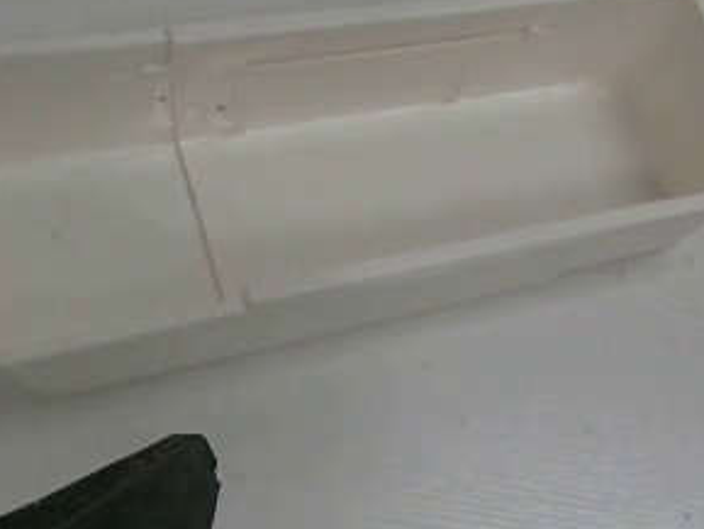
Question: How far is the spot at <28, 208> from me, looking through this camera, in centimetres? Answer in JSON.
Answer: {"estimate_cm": 35.2}

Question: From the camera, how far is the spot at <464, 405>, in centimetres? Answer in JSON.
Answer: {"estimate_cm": 34.8}

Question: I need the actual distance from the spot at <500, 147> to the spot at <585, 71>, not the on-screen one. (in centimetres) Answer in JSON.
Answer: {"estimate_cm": 5.2}

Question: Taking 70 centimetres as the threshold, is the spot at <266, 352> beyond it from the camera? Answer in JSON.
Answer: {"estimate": false}

